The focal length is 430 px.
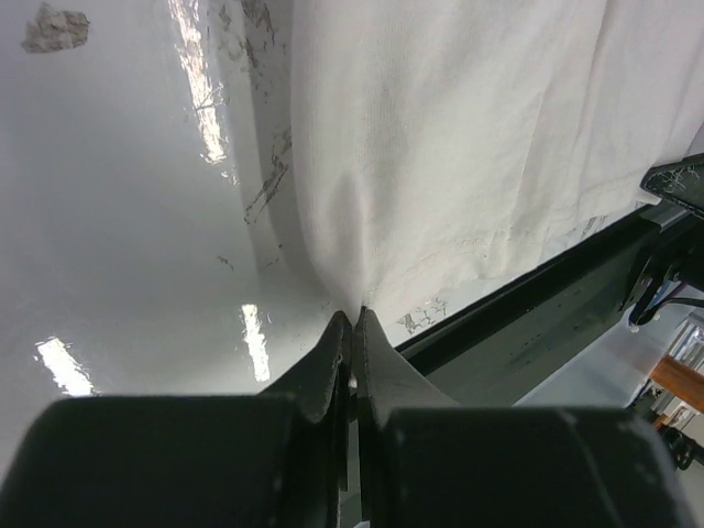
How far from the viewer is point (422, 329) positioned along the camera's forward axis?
0.206 meters

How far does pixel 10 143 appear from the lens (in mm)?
78

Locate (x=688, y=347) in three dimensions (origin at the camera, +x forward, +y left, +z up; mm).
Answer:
(920, -712, -175)

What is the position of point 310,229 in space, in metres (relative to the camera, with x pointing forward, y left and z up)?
(0.128, 0.014, 0.011)

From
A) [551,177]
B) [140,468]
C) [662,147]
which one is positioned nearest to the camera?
[140,468]

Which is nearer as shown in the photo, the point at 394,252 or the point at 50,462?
the point at 50,462

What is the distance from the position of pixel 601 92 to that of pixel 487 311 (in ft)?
0.401

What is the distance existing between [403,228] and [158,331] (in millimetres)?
84

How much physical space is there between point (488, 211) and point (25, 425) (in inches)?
6.68

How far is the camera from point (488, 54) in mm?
134

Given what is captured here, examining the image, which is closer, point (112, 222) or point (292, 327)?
point (112, 222)

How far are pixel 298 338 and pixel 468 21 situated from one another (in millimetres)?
114

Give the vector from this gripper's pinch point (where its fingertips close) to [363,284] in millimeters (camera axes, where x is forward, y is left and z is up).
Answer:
(1, -4, 12)

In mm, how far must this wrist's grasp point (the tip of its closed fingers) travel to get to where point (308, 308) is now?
16

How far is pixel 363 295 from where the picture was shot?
0.153m

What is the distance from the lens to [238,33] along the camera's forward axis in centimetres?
9.1

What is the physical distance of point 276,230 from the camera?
12.5 centimetres

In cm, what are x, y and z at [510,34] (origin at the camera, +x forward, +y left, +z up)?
(13.5, -4.8, 7.3)

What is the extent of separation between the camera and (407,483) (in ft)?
0.102

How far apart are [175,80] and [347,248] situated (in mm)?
68

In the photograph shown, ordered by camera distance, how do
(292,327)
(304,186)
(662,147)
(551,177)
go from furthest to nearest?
(662,147)
(551,177)
(292,327)
(304,186)

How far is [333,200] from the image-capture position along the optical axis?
0.126 m

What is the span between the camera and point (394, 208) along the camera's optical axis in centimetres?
14.3

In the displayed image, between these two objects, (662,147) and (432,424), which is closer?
(432,424)

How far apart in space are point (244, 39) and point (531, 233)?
0.162 metres

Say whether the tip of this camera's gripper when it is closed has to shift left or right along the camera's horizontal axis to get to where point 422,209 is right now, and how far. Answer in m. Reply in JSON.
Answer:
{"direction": "right", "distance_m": 0.025}

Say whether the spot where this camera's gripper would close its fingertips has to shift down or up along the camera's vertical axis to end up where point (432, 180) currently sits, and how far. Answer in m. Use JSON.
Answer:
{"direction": "up", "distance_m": 0.048}
